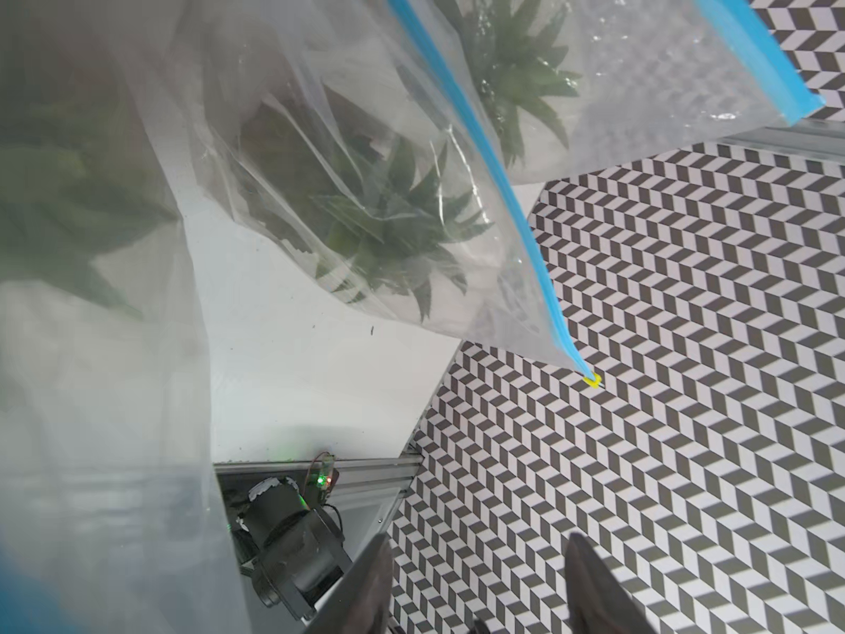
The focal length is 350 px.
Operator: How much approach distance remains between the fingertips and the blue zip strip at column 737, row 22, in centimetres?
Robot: About 12.6 centimetres.
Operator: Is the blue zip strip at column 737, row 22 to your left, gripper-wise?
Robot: Nope.
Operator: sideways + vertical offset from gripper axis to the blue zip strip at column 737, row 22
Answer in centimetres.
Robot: 12.1 centimetres right / 13.0 centimetres up.
